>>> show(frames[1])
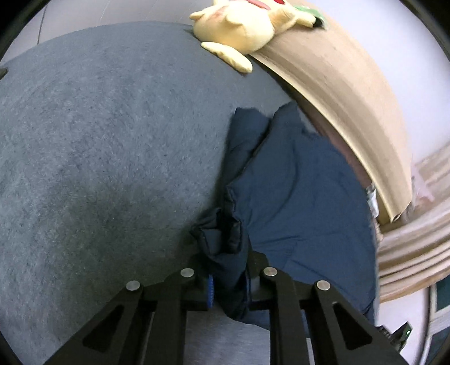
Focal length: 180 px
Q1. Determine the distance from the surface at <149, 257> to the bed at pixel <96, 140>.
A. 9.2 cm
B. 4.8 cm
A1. A

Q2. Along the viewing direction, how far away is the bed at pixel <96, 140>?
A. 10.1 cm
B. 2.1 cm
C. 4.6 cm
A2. A

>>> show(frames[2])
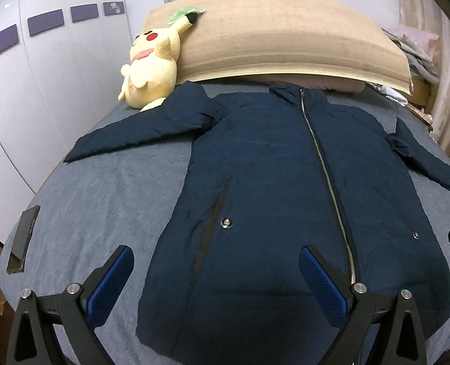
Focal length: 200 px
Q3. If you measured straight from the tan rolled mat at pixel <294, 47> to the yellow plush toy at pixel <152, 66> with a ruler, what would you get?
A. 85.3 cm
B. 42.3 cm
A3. B

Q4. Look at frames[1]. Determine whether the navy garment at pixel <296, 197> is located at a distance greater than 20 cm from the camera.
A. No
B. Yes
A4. A

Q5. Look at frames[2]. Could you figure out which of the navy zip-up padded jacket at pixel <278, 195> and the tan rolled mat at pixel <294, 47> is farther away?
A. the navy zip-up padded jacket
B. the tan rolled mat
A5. B

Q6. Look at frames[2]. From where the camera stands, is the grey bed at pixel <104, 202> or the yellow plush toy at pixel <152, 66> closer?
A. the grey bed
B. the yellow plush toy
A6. A

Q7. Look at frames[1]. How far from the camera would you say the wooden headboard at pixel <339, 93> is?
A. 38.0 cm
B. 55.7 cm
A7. A

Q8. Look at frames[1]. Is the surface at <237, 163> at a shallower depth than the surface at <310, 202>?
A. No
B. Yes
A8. B

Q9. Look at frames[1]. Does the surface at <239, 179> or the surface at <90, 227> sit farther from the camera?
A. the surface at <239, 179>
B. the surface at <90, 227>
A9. A

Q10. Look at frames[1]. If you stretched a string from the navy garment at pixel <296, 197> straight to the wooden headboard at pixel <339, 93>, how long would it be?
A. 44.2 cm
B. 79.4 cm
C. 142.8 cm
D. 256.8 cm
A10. A

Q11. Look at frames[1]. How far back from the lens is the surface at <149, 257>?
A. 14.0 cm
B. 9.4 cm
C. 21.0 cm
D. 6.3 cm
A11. B

